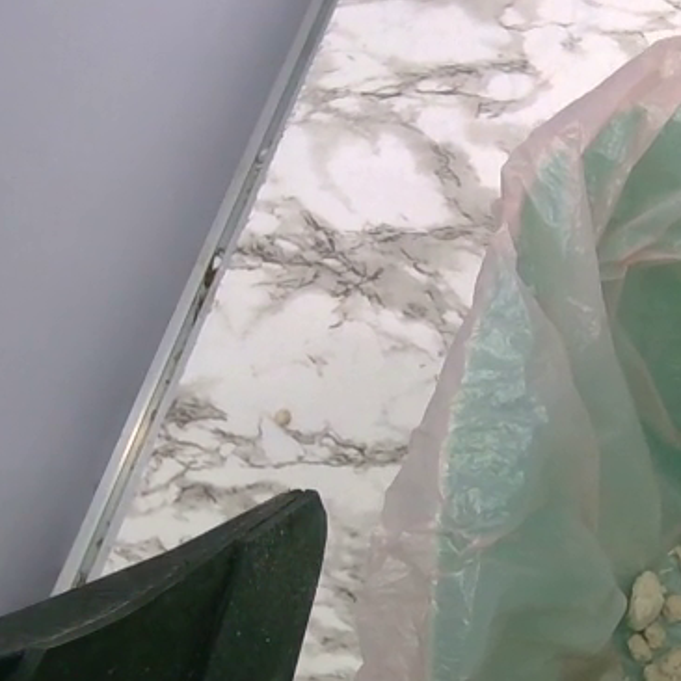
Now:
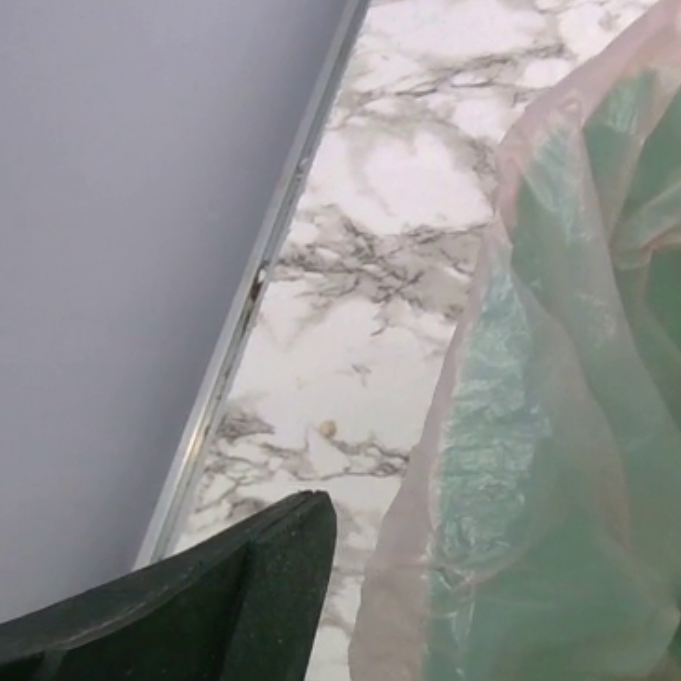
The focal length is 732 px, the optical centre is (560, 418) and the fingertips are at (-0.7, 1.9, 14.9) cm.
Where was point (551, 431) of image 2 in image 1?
[547, 418]
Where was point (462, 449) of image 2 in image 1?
[470, 429]
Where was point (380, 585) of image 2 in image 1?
[388, 550]
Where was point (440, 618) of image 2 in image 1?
[447, 577]
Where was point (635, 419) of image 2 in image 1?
[609, 414]
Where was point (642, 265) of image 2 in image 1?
[619, 277]
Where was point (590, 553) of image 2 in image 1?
[568, 530]
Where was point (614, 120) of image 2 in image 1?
[606, 148]
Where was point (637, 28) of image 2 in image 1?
[629, 70]
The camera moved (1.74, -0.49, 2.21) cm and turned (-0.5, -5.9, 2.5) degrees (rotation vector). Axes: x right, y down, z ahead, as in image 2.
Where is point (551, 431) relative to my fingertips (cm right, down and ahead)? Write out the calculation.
Same point in image 1: (547, 418)
Lens distortion: small
Without the rotation = (547, 418) rotated by (0.5, 5.9, -2.5) degrees = (622, 411)
Shift in x = 622 - 551 = 71 px
Pixels from centre = 622 - 560 = 62 px
Depth = (focal length * move right - pixels from centre * move ahead) / shift = (732 * 1.74 - 62 * 2.21) / 71 = (1273.68 - 137.02) / 71 = 1136.66 / 71 = 16.0 cm
Right of the camera = (x - centre x) * depth / focal length = (551 - 560) * 16.0 / 732 = -0.2 cm
Down from the camera = (y - centre y) * depth / focal length = (431 - 418) * 16.0 / 732 = 0.3 cm
Offset = (right, down, depth) - fingertips = (-0.2, 0.3, 16.0) - (-0.7, 1.9, 14.9) = (0.5, -1.6, 1.1) cm
Between the fingers? no
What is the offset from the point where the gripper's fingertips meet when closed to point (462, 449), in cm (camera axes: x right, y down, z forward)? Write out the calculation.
Same point in image 1: (470, 429)
Lens distortion: small
Without the rotation = (470, 429) rotated by (0.5, 5.9, -2.5) degrees = (546, 425)
Shift in x = 546 - 462 = 84 px
Pixels from centre = 546 - 560 = -14 px
Depth = (focal length * move right - pixels from centre * move ahead) / shift = (732 * 1.74 - (-14) * 2.21) / 84 = (1273.68 - (-30.94)) / 84 = 1304.62 / 84 = 15.5 cm
Right of the camera = (x - centre x) * depth / focal length = (462 - 560) * 15.5 / 732 = -2.1 cm
Down from the camera = (y - centre y) * depth / focal length = (449 - 418) * 15.5 / 732 = 0.7 cm
Offset = (right, down, depth) - fingertips = (-2.1, 0.7, 15.5) - (-0.7, 1.9, 14.9) = (-1.4, -1.2, 0.6) cm
Between the fingers? maybe
